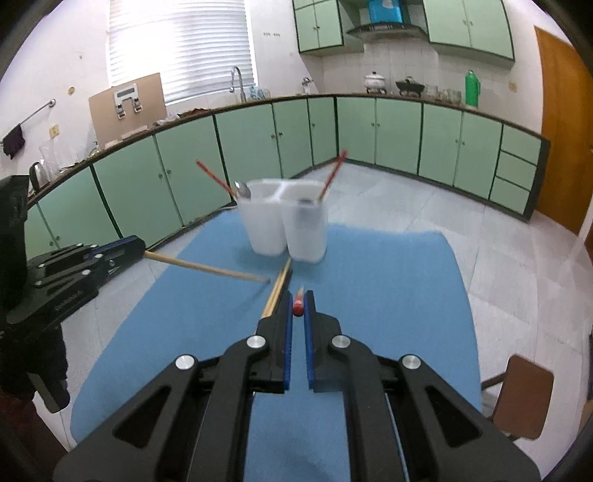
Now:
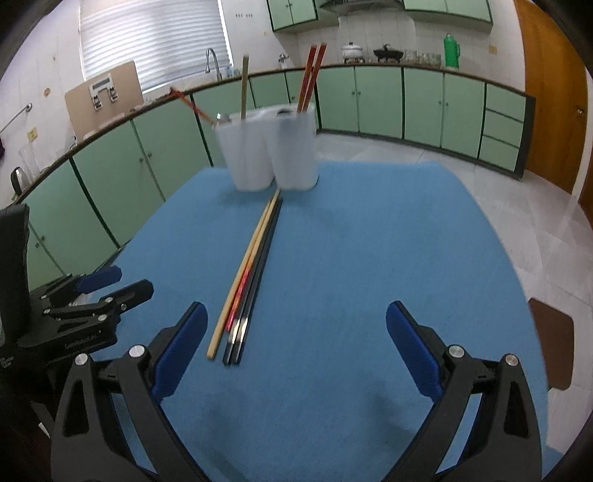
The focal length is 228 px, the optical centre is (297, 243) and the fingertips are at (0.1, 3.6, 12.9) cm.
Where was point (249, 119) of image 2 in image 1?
[269, 199]
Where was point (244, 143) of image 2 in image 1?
[262, 217]
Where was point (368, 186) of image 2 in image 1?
[368, 262]
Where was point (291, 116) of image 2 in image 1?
[309, 206]
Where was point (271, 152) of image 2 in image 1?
[287, 229]
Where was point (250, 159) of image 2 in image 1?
[266, 230]
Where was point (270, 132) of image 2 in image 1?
[287, 214]
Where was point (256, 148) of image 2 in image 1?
[273, 222]
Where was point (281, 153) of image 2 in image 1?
[295, 233]
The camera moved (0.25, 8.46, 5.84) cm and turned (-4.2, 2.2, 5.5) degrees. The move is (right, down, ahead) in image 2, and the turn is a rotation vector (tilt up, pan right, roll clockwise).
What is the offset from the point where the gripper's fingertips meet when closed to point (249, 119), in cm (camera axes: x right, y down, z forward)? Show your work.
Same point in image 1: (269, 199)
Lens distortion: too large to triangulate
Depth by eye ≈ 28.0 cm
Right of the camera ≈ -6.6 cm
Down from the camera ≈ -17.2 cm
Offset = (right, down, depth) - fingertips = (-6.6, -17.2, 28.0) - (0.1, 3.6, 12.9) = (-6.7, -20.8, 15.1) cm
Between the fingers? no
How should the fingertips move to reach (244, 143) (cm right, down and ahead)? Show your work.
Same point in image 1: (262, 217)
Lens distortion: too large to triangulate
Depth by eye ≈ 30.9 cm
Right of the camera ≈ -7.8 cm
Down from the camera ≈ -14.7 cm
Offset = (right, down, depth) - fingertips = (-7.8, -14.7, 30.9) - (0.1, 3.6, 12.9) = (-7.9, -18.3, 18.0) cm
Between the fingers? no
